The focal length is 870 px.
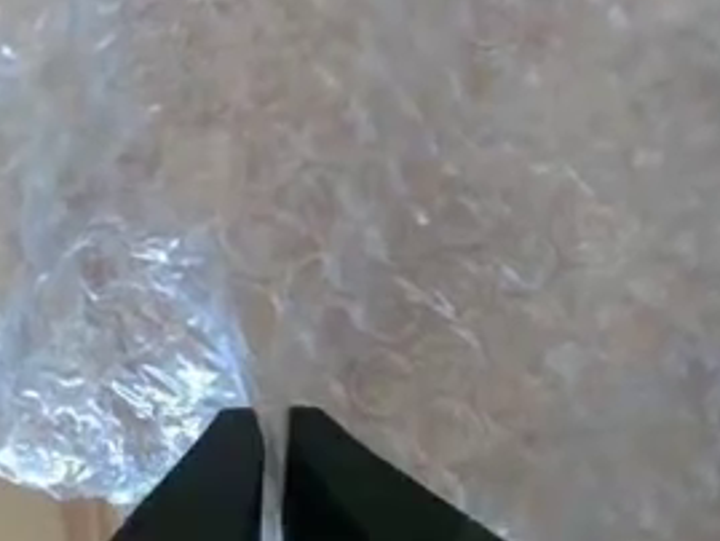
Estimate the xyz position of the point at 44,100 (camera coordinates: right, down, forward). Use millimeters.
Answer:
(-63, -34, 168)

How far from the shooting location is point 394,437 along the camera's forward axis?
0.161 meters

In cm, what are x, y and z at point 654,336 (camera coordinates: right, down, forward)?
(4.7, 1.1, 15.3)

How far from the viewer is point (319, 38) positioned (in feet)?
0.522

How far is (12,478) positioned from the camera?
173 mm

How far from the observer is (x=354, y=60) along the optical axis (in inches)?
6.24

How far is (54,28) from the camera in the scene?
16.7cm

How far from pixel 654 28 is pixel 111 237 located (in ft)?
0.332

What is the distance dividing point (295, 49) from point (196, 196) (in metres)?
0.032

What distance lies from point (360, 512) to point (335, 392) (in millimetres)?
86

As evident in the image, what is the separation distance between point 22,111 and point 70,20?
2.1 cm

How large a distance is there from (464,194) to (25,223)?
0.086 m

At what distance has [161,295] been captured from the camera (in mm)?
166

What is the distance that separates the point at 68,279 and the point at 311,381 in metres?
0.053

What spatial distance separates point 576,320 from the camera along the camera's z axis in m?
0.155

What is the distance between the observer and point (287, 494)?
0.095 meters

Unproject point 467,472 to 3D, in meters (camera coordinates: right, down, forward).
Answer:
(0.018, 0.036, 0.159)

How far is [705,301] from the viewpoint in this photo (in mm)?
152
